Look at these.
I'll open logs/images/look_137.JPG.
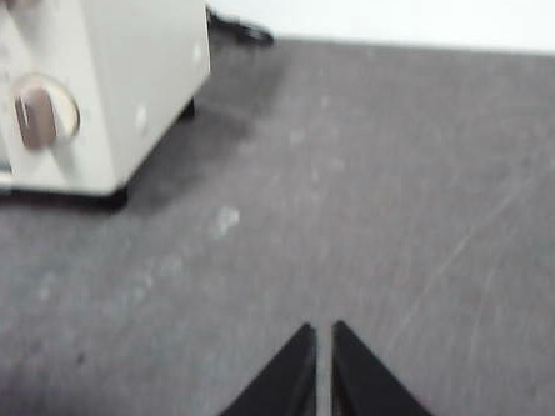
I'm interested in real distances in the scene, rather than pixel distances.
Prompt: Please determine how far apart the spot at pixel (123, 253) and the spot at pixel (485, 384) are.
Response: About 8.4 in apart.

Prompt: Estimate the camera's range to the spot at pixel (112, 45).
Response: Roughly 12.5 in.

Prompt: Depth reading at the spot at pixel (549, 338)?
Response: I'd estimate 11.0 in.

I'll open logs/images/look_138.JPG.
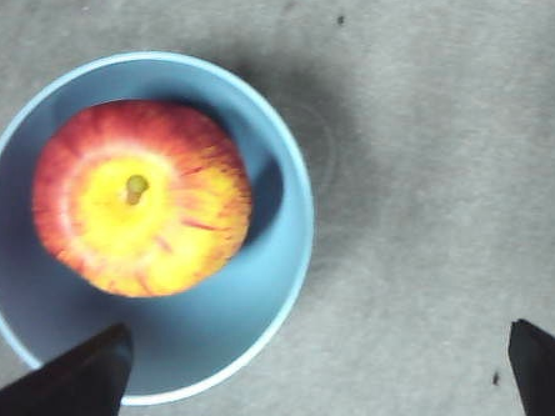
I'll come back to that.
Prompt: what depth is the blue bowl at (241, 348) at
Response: Approximately 7.7 in.

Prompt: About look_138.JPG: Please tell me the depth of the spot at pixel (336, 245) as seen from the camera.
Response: About 9.5 in from the camera.

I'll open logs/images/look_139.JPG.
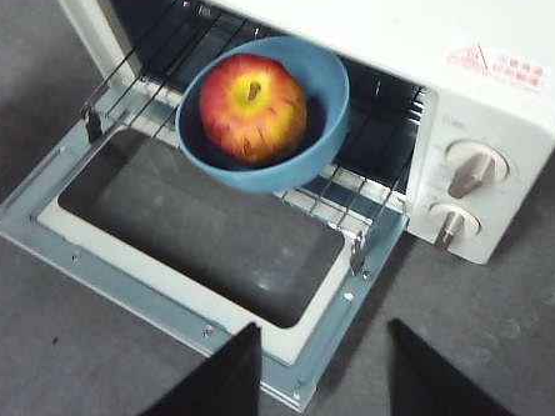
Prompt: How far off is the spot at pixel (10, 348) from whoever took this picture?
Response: 17.8 in from the camera.

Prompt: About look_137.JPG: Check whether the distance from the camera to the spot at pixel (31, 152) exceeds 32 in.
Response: Nope.

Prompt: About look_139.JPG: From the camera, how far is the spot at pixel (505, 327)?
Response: Looks like 16.5 in.

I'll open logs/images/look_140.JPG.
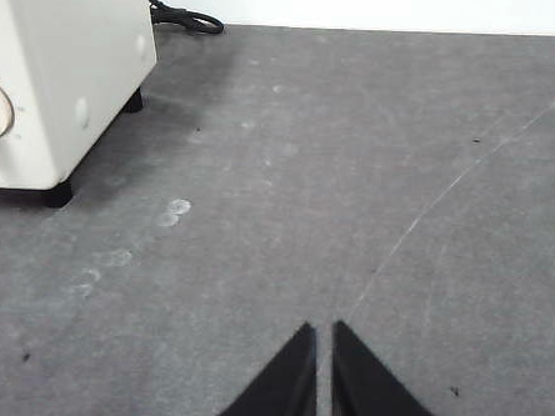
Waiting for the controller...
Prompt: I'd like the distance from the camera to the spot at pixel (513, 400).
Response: Looks like 9.5 in.

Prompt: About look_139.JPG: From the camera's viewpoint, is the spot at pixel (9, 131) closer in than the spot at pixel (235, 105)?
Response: Nope.

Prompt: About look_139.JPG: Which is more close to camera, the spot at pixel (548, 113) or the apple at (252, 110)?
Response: The spot at pixel (548, 113) is closer.

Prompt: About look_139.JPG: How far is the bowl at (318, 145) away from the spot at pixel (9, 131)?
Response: Straight line: 13.7 in.

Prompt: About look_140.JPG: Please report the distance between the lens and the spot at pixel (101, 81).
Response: Maybe 15.2 in.

